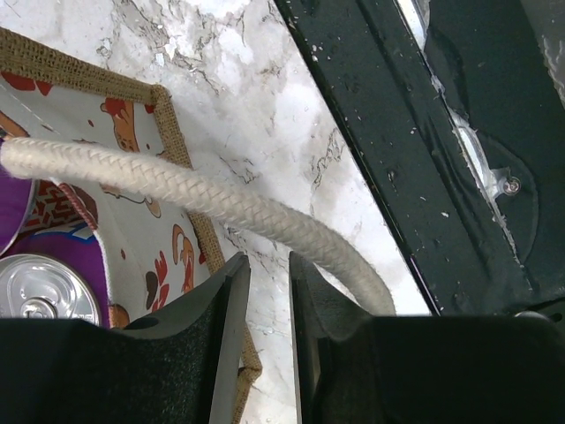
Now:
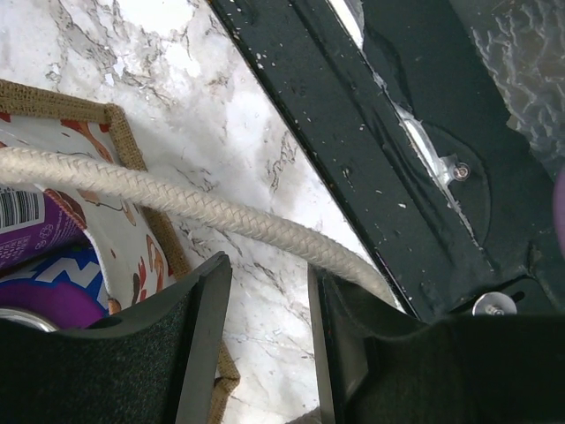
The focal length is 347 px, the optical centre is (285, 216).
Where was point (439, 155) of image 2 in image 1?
[490, 167]
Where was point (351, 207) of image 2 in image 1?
[393, 211]
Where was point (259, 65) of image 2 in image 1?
[314, 58]
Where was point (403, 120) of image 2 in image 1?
[457, 127]
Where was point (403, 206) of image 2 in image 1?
[445, 215]
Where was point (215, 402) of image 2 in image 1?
[238, 393]
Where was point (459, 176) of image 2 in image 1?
[509, 190]
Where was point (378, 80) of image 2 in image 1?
[436, 84]
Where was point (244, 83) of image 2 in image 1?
[297, 75]
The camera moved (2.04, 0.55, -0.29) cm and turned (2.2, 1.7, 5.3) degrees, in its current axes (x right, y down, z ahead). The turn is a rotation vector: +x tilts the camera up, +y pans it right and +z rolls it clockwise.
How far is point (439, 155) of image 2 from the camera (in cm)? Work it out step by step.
Same point in image 1: (490, 167)
Lens distortion: small
Corrected for the turn = (490, 167) rotated by (-2.2, -1.7, -5.3) degrees = (471, 163)
Parallax in x = 471 − 439 = 32 px
Pixels from centre = 471 − 285 = 186 px
Depth = (focal length × move right − pixels from centre × move ahead) ÷ parallax = (347 × 2.04 − 186 × (-0.29)) ÷ 32 = (707.88 − (-53.94)) ÷ 32 = 761.82 ÷ 32 = 23.8 cm
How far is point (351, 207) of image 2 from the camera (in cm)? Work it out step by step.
Same point in image 1: (393, 211)
Lens distortion: small
Corrected for the turn = (393, 211) rotated by (-2.2, -1.7, -5.3) degrees = (381, 215)
Parallax in x = 381 − 351 = 30 px
Pixels from centre = 381 − 285 = 96 px
Depth = (focal length × move right − pixels from centre × move ahead) ÷ parallax = (347 × 2.04 − 96 × (-0.29)) ÷ 30 = (707.88 − (-27.84)) ÷ 30 = 735.72 ÷ 30 = 24.5 cm
